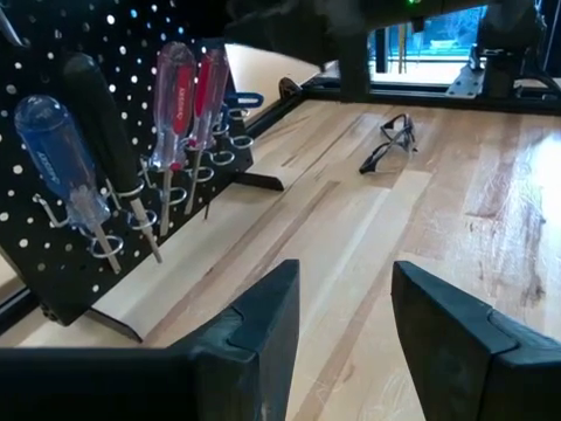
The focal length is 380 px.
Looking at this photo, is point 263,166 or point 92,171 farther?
point 263,166

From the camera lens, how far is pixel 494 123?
583 millimetres

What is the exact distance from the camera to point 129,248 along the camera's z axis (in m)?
0.38

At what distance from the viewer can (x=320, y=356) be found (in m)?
0.30

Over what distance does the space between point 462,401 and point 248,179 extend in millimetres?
484

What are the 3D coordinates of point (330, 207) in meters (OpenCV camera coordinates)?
(0.062, -0.004, 0.468)

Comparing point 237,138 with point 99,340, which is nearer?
point 99,340

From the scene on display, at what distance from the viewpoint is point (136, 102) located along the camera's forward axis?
368 mm

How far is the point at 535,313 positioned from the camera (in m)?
0.30

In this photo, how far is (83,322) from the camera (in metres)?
0.38

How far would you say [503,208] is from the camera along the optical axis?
412mm

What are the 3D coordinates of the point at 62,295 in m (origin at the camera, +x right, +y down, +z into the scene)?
(-0.192, 0.075, 0.343)

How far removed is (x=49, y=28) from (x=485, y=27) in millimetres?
568

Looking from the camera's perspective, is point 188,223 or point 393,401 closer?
point 393,401

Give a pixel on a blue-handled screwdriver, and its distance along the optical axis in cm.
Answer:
(59, 149), 22.6 cm

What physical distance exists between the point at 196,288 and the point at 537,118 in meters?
0.57

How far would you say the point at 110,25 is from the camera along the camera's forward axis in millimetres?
336

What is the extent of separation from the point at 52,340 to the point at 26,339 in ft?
0.09
